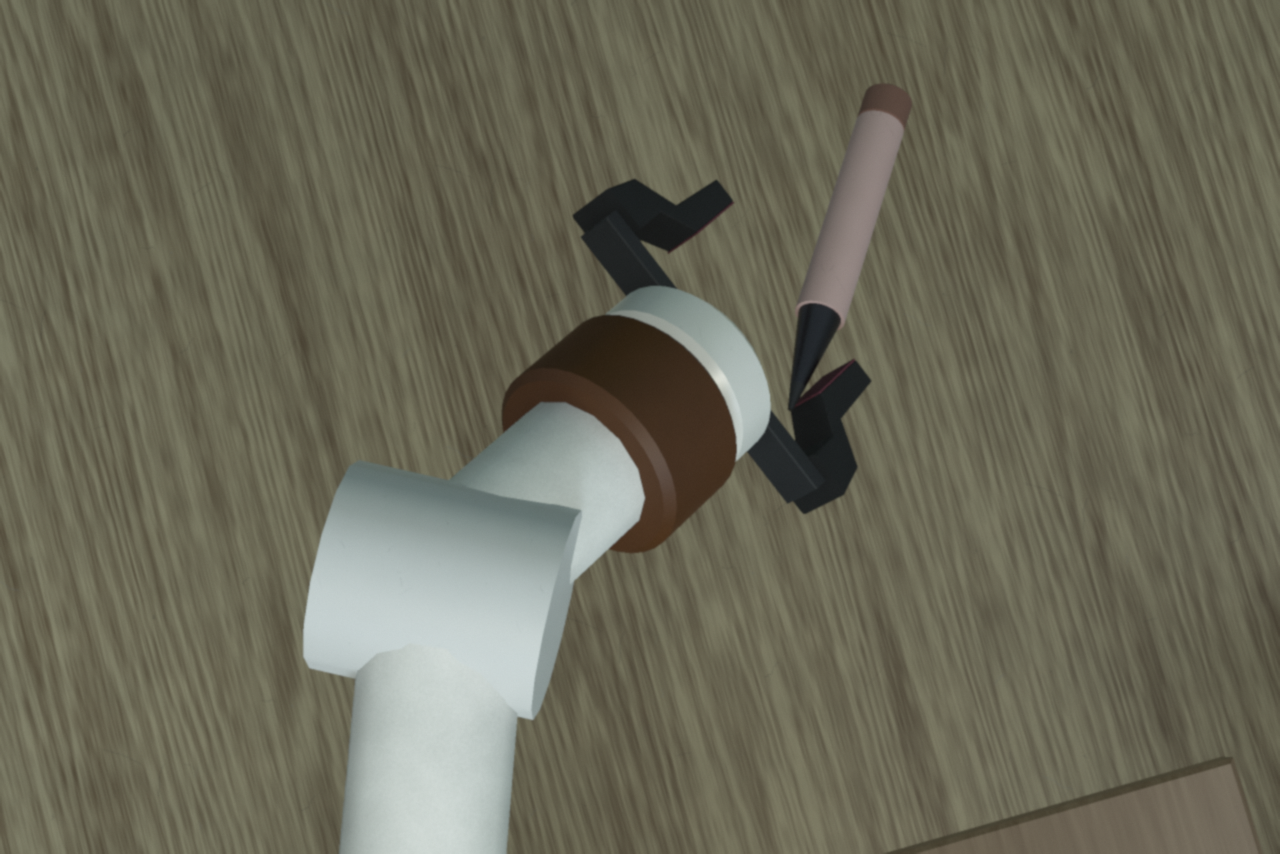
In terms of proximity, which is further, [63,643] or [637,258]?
[63,643]

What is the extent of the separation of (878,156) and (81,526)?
0.952 m

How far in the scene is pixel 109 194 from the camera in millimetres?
1806

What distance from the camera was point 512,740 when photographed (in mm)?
808

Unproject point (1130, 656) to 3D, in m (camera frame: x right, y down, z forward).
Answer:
(0.323, 0.151, 1.734)

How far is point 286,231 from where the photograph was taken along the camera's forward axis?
1.797 meters

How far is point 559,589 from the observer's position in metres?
0.808

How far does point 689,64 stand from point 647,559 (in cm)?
33.9

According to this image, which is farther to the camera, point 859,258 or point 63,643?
point 63,643

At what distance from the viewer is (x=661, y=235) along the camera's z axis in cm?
91.5

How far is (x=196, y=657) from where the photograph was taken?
69.53 inches

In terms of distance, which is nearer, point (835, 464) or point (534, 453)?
point (534, 453)

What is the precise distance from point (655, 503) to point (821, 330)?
115 mm

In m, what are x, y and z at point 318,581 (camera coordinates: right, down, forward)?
(-0.097, 0.047, 0.792)

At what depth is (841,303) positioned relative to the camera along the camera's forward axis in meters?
0.935

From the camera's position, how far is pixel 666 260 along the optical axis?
70.11 inches

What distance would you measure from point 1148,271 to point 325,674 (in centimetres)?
61.4
